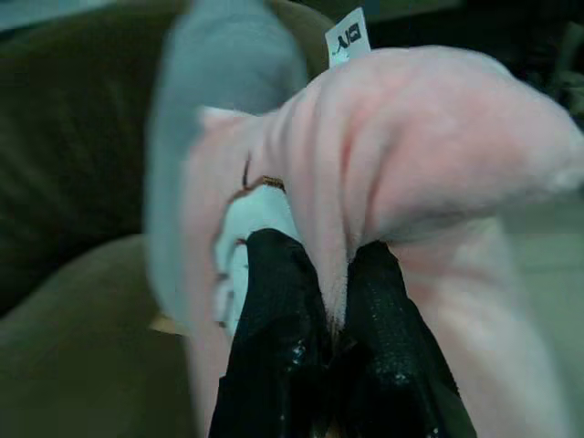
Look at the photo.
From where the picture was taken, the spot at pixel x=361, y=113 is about 72 millimeters away.
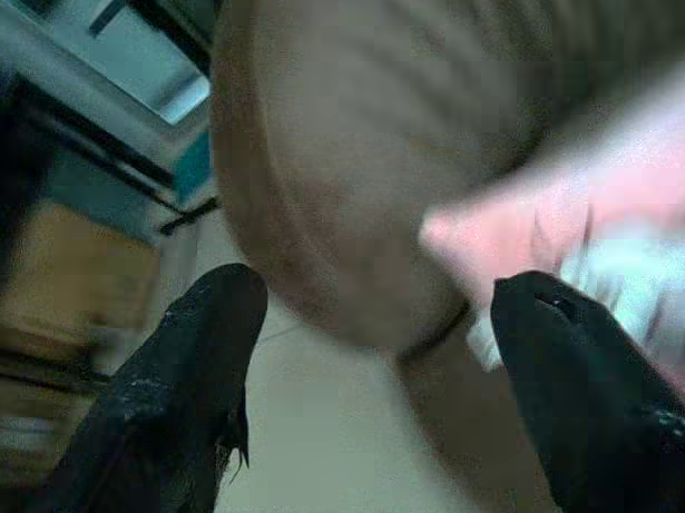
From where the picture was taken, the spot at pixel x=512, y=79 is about 451 millimeters away.
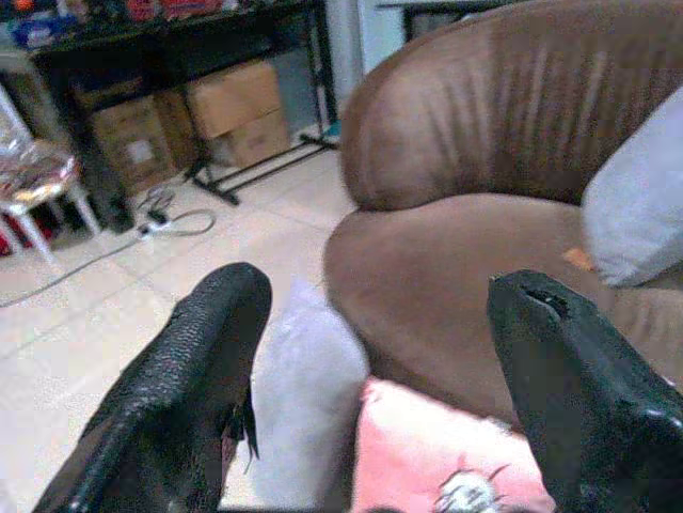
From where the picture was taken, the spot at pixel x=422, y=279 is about 712 millimeters away.
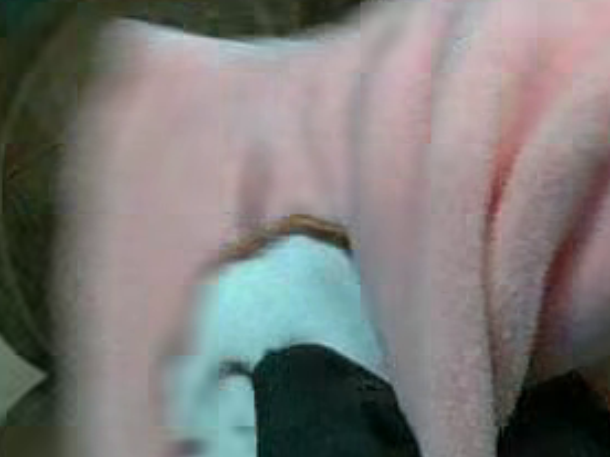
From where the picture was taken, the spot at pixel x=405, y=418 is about 70 millimeters away.
